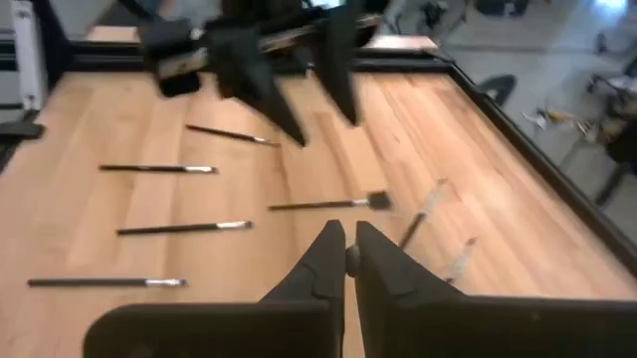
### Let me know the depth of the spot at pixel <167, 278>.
Estimated at 313mm.

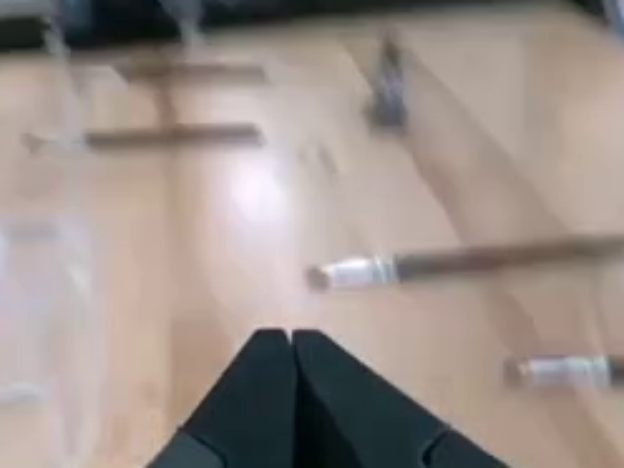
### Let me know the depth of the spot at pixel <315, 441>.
Estimated at 85mm.

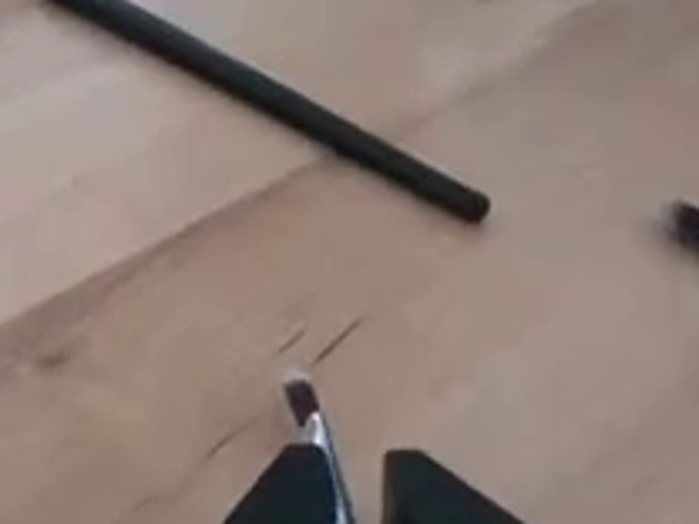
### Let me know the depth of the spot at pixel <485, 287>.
Estimated at 117mm.

